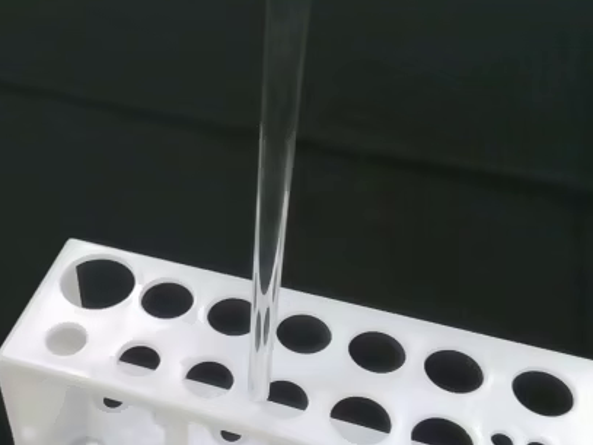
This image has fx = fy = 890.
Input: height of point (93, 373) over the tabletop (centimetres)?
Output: Its height is 8.8 cm.
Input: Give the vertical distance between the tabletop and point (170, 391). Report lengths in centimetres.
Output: Its height is 8.8 cm.
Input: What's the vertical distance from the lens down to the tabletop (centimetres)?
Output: It's 36.0 cm up.
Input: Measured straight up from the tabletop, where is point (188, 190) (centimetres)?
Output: Its height is 0.0 cm.
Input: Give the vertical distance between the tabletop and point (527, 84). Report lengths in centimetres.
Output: It's 0.0 cm up.
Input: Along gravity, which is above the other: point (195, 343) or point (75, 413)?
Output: It's point (195, 343).
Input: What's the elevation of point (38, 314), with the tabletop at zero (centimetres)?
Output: Its height is 8.6 cm.
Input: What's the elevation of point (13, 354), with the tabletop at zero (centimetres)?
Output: Its height is 8.8 cm.
